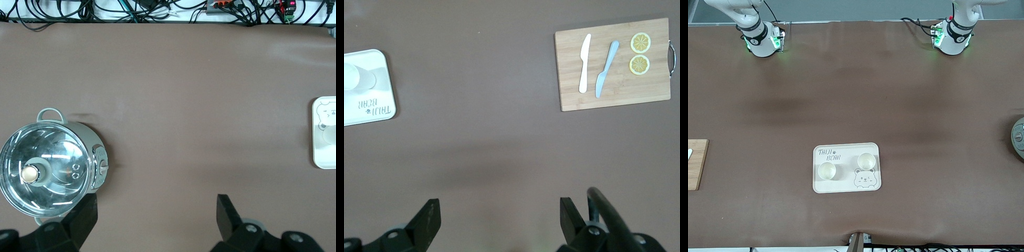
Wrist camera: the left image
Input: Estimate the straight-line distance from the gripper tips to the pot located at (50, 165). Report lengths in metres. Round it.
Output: Approximately 0.43 metres.
